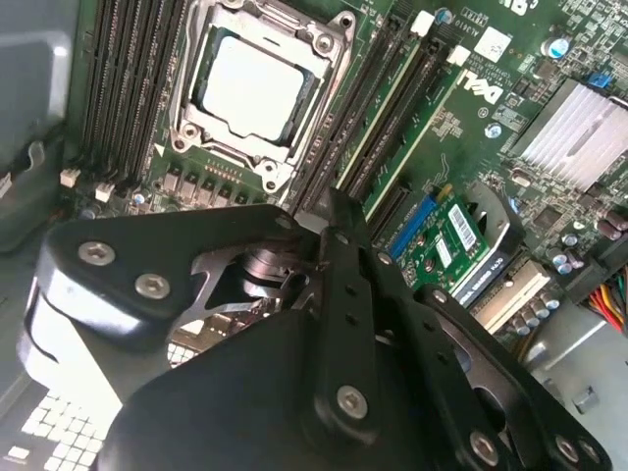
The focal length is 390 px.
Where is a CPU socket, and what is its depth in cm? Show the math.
Location: (257, 86)
Edges: (176, 77), (328, 106)
Size in pixels = sqrt((328 - 176)**2 + (106 - 77)**2) = 155 px
Physical size ~ 7.9 cm
Depth = focal length * physical size / size in pixels = 390 * 7.9 / 155 = 19.9 cm
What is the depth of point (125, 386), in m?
0.069
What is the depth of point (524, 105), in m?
0.196
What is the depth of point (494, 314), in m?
0.251
